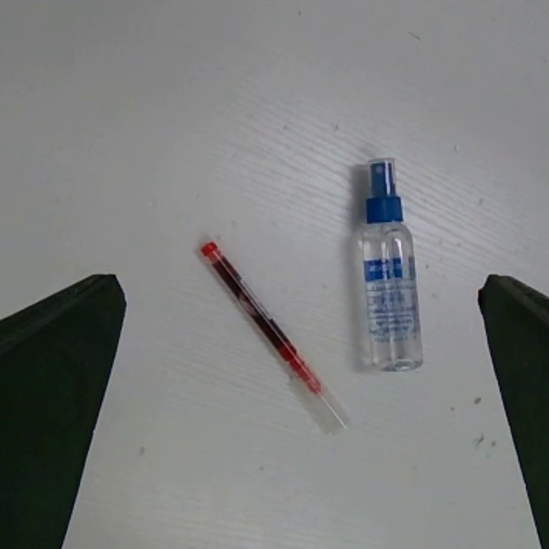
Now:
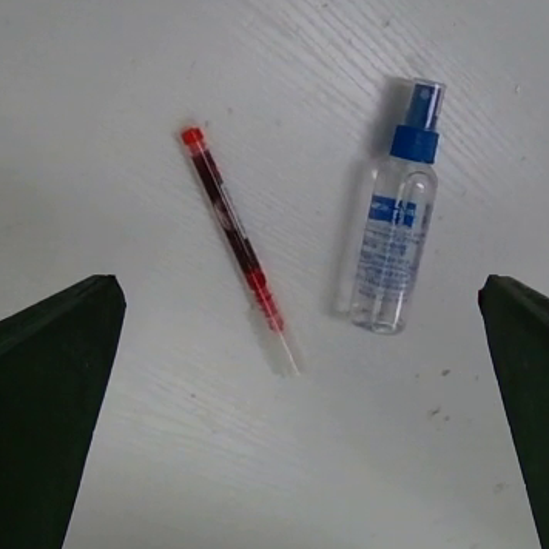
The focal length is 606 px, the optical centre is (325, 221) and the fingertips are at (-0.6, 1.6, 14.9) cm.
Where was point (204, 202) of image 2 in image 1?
[230, 299]
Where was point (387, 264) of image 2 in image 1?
[392, 313]
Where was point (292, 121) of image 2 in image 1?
[283, 219]
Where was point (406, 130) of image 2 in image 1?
[373, 201]
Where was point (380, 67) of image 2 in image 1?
[340, 160]
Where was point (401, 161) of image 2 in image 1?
[377, 225]
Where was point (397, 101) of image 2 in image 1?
[361, 182]
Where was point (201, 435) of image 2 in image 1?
[277, 505]
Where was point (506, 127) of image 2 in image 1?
[457, 180]
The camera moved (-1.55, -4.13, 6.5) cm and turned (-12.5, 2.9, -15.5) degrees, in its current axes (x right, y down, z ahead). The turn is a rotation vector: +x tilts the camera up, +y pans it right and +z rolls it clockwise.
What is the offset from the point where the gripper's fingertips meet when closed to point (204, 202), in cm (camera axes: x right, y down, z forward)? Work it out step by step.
In image 1: (230, 299)
Lens distortion: small
Corrected for the turn = (230, 299) rotated by (12.5, -2.9, 15.5) degrees = (199, 135)
Parallax in y = 135 − 202 = -67 px
Pixels from centre = 135 − 221 = -86 px
Depth = (focal length × move down − pixels from centre × move ahead) ÷ parallax = (606 × (-4.13) − (-86) × 6.5) ÷ (-67) = (-2502.78 − (-559)) ÷ (-67) = -1943.78 ÷ (-67) = 29.0 cm
Right of the camera = (x − centre x) × depth ÷ focal length = (204 − 325) × 29.0 ÷ 606 = -5.8 cm
Down from the camera = (y − centre y) × depth ÷ focal length = (202 − 221) × 29.0 ÷ 606 = -0.9 cm
Offset = (right, down, depth) − fingertips = (-5.8, -0.9, 29.0) − (-0.6, 1.6, 14.9) = (-5.2, -2.5, 14.1) cm
Would closing now pinch that exact spot? no
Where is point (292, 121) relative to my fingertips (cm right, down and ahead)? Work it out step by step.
In image 1: (283, 219)
Lens distortion: small
Corrected for the turn = (283, 219) rotated by (12.5, -2.9, 15.5) degrees = (271, 70)
Parallax in y = 70 − 121 = -51 px
Pixels from centre = 70 − 221 = -151 px
Depth = (focal length × move down − pixels from centre × move ahead) ÷ parallax = (606 × (-4.13) − (-151) × 6.5) ÷ (-51) = (-2502.78 − (-981.5)) ÷ (-51) = -1521.28 ÷ (-51) = 29.8 cm
Right of the camera = (x − centre x) × depth ÷ focal length = (292 − 325) × 29.8 ÷ 606 = -1.6 cm
Down from the camera = (y − centre y) × depth ÷ focal length = (121 − 221) × 29.8 ÷ 606 = -4.9 cm
Offset = (right, down, depth) − fingertips = (-1.6, -4.9, 29.8) − (-0.6, 1.6, 14.9) = (-1.0, -6.5, 14.9) cm
Would closing now pinch that exact spot? no
